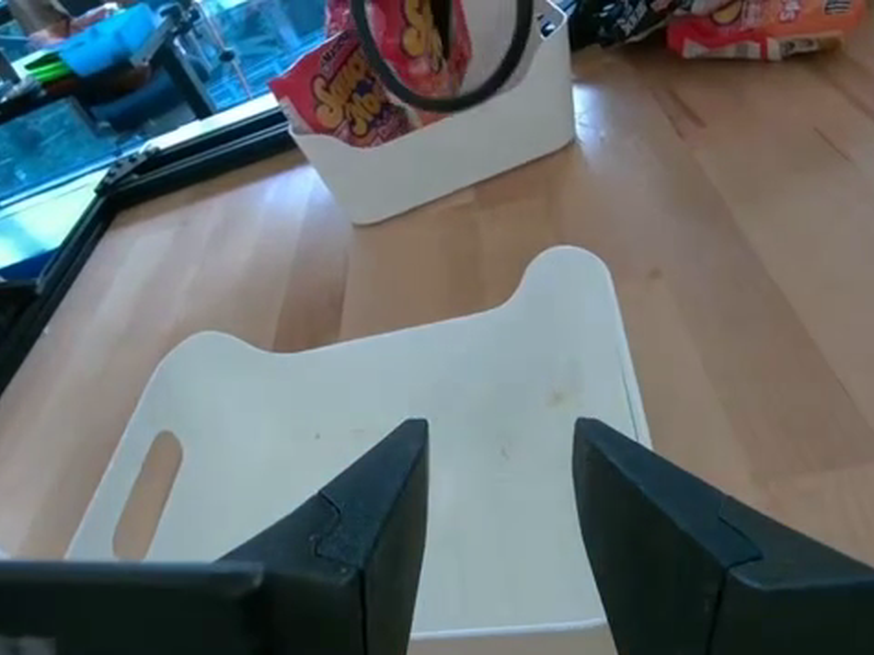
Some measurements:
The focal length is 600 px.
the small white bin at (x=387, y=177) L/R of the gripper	left
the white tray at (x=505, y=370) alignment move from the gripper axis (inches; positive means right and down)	(+0.7, +2.0)
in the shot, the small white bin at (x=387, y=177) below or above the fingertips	above
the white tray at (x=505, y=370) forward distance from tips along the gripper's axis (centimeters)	15.3
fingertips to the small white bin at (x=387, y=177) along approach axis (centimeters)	33.2
